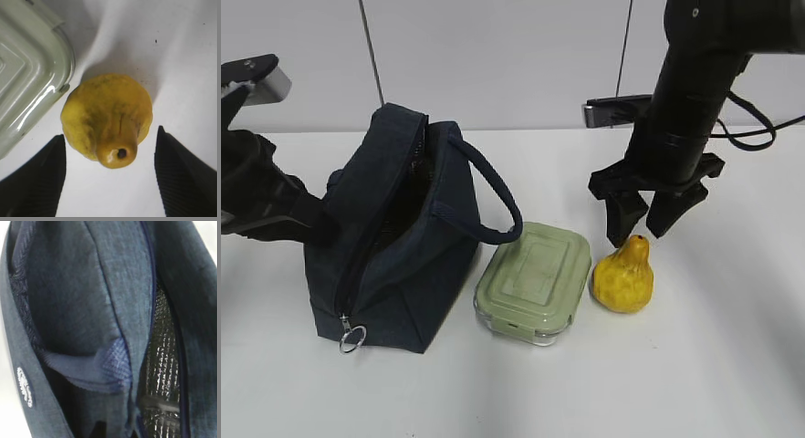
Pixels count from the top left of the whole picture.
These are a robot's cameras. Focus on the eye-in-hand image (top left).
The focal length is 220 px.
**Question:** Tell me the up/down offset of the lunch box at pixel (7, 77) relative to the end effector's line of sight in the wrist image. No need to be exact. Say it as you would aloud.
**Answer:** Twenty-seven millimetres up

**Question:** how far to the pear at pixel (102, 118) from the fingertips
No need to be exact. Say it as you would aloud.
**Answer:** Twenty-six millimetres

**Question:** hmm, the lunch box at pixel (7, 77)... left of my hand or right?
**Answer:** Left

**Question:** How far ahead of the fingertips, along the approach axis, is the lunch box at pixel (7, 77)? No need to be exact. Say it as you would aloud.
**Answer:** Thirty-nine millimetres

